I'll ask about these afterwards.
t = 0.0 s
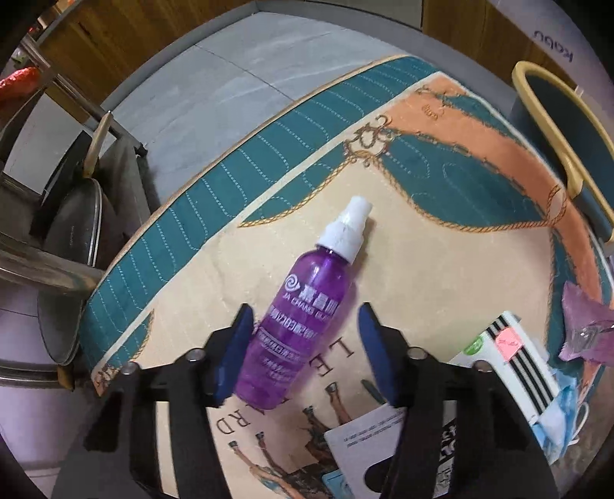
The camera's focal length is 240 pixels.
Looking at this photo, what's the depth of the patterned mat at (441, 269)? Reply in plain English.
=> It's 0.123m away.
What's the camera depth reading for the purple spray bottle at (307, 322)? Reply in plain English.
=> The camera is 0.105m from the purple spray bottle at (307, 322).
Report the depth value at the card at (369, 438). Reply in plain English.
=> Looks like 0.088m.
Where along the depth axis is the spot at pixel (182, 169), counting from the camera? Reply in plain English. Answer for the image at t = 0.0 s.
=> Its depth is about 0.496m.
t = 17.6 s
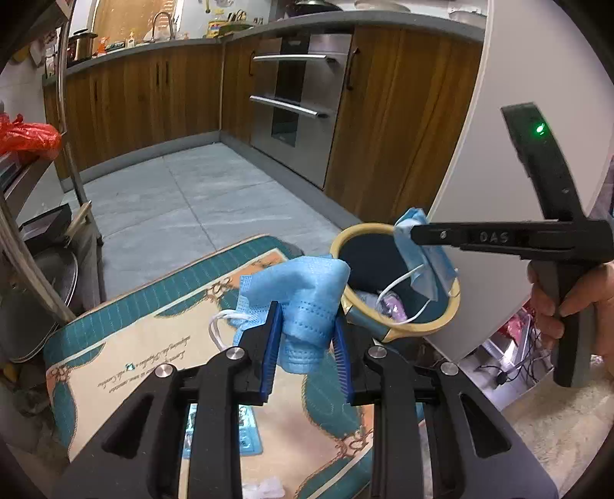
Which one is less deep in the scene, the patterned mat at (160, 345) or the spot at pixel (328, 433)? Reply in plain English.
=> That's the spot at pixel (328, 433).
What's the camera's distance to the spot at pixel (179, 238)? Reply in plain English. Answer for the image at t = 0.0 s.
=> It's 0.161m away.
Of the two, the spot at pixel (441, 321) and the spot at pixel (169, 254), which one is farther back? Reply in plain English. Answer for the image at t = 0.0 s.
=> Probably the spot at pixel (169, 254).
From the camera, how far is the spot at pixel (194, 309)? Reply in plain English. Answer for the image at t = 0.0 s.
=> I'd say 0.146m.
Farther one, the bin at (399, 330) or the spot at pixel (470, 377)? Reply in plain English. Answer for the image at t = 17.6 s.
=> I'd go with the spot at pixel (470, 377).
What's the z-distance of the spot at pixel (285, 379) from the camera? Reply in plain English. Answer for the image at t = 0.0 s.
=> Depth: 0.104m.
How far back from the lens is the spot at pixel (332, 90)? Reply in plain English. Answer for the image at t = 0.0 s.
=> That's 0.170m.
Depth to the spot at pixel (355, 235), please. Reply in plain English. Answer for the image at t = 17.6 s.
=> 0.456m.
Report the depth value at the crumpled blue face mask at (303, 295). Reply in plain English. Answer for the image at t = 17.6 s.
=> It's about 0.111m away.
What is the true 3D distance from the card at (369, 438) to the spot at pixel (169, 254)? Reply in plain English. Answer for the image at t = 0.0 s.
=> Around 0.178m.
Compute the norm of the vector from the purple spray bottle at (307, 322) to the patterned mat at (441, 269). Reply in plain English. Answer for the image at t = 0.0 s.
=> It's about 0.085m.
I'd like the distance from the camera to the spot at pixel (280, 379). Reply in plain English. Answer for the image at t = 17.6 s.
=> Maybe 0.260m.
